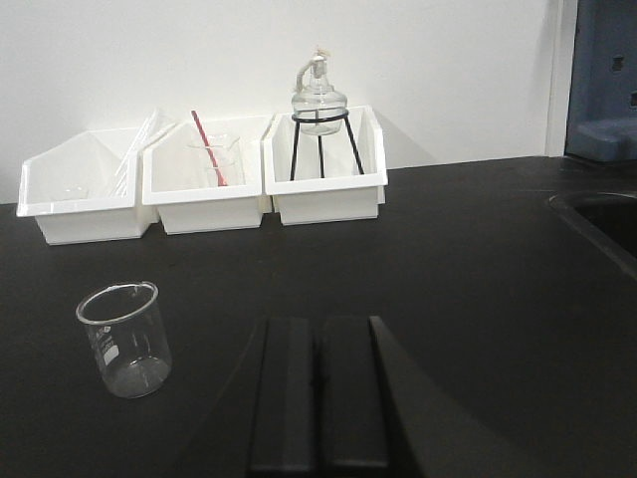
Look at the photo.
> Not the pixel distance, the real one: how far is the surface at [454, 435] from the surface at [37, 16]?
~872 millimetres.
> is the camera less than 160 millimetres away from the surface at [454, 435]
Yes.
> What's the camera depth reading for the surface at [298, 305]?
~469 millimetres.
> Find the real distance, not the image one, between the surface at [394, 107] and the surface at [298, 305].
~447 millimetres.
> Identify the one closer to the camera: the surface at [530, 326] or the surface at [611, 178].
The surface at [530, 326].
